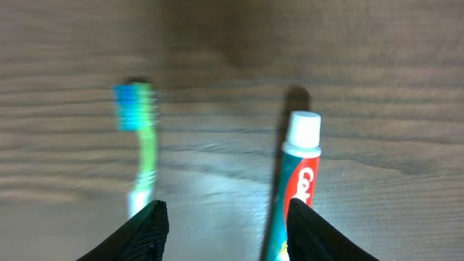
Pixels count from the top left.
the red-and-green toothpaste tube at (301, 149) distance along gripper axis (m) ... 0.050
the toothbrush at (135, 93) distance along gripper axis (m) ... 0.075
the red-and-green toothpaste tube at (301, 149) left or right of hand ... right
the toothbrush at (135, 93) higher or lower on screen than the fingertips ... higher
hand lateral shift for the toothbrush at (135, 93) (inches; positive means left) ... 2.1
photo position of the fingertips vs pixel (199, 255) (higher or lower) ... higher
